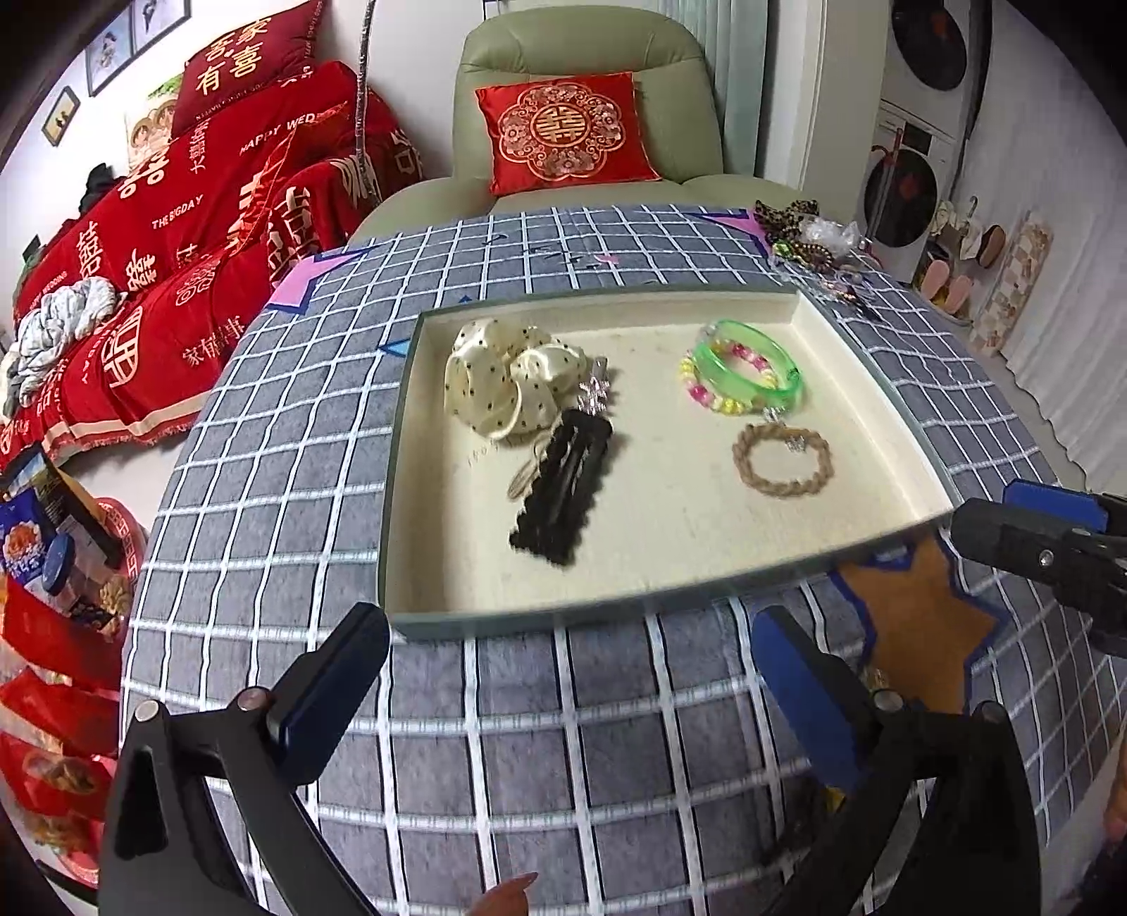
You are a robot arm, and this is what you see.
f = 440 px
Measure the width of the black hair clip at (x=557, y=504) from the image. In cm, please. 2.9 cm
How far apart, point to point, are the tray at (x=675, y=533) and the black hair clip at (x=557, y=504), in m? 0.058 m
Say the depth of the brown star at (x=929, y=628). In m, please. 0.162 m
